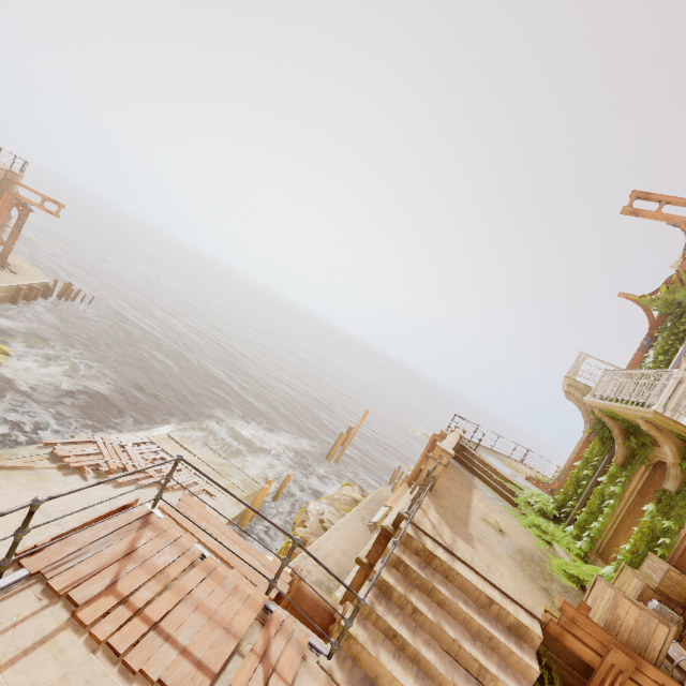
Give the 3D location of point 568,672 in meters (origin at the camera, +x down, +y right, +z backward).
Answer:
(5.35, 3.66, -5.57)

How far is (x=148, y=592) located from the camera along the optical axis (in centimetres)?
415

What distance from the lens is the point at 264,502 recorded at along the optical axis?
18.9m

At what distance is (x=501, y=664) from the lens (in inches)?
204

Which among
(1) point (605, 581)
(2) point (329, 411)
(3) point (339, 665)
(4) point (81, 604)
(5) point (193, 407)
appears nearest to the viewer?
(4) point (81, 604)

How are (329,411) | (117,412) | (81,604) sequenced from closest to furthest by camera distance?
(81,604) < (117,412) < (329,411)

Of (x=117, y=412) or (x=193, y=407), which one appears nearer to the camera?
(x=117, y=412)

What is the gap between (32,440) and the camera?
14984 mm

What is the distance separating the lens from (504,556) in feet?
25.2

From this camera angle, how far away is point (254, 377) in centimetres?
4291

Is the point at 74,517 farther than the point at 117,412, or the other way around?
the point at 117,412

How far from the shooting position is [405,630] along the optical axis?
512cm

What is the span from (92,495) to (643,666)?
1451 centimetres

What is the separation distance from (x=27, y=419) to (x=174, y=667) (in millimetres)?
17760

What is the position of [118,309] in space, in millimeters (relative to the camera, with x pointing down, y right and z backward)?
(-3974, -26433, -40375)

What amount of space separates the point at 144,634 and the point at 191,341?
43.5 meters

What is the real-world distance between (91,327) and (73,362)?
10.4 m

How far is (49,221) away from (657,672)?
103 metres

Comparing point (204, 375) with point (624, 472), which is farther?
point (204, 375)

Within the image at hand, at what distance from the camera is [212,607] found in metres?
4.39

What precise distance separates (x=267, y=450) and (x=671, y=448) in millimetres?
21432

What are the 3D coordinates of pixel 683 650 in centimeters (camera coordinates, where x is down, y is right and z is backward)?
(540, 599, -604)

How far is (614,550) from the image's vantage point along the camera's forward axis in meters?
9.64
